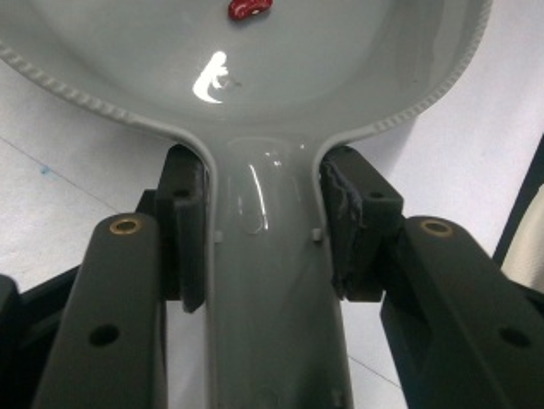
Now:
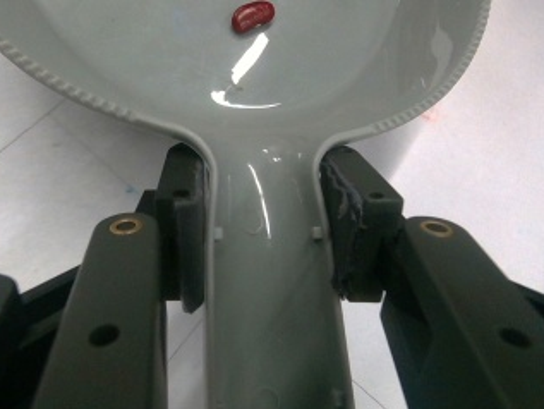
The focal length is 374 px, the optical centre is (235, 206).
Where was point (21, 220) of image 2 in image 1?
out of view
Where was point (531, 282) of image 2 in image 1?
[497, 204]
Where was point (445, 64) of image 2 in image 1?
moved
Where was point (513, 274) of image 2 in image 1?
[479, 198]
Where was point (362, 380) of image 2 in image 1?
hidden
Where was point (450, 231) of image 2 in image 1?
on the gripper
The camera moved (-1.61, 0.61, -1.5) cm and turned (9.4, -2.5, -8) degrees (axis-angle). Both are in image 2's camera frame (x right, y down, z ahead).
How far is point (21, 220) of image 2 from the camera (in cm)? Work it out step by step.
Match in image 1: out of view, so can't triangulate
Depth by eye ≈ 12.7 cm
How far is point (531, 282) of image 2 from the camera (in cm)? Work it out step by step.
Match in image 1: (497, 204)
Lens distortion: small
Corrected for the turn = (497, 204) rotated by (-9.4, 2.5, 8) degrees = (521, 307)
Parallax in y = 307 - 282 = 25 px
Pixels from centre = 307 - 206 = 101 px
Depth = (focal length · move down - pixels from centre · move ahead) / parallax = (374 · 0.61 - 101 · (-1.5)) / 25 = (228.14 - (-151.5)) / 25 = 379.64 / 25 = 15.2 cm
